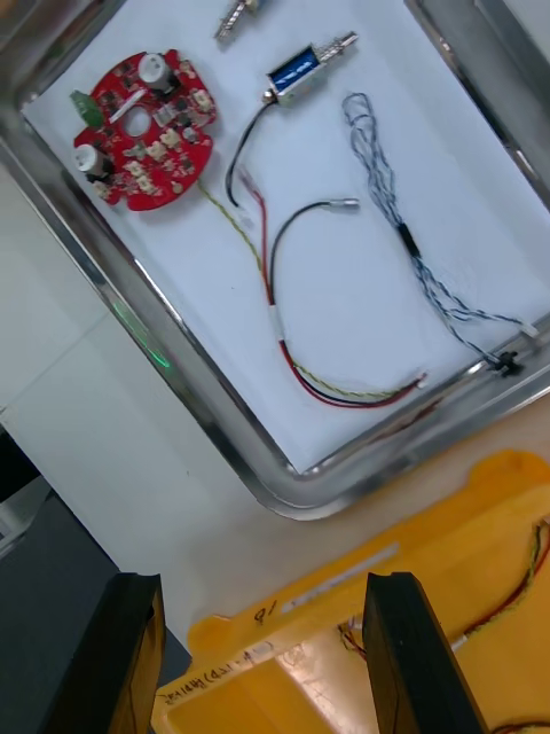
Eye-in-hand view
Depth of the point at <356, 275> from the viewer? 27.5 cm
Say the depth of the point at <193, 538>. 34.1 cm
In this picture, how far from the camera is the point at <164, 333>? 28.6 cm
How far from the camera would you say the point at <230, 108> is? 26.6 cm
How far is the point at <262, 649> from where the picture was taken? 26.7 cm
From this vantage point, how far off is the point at <486, 317>? 26.7 cm
Estimate the real-world distance between the point at <262, 649> and the point at <486, 317>. 23.8 cm
From this vantage point, how far off is the point at <351, 14>? 24.6 cm
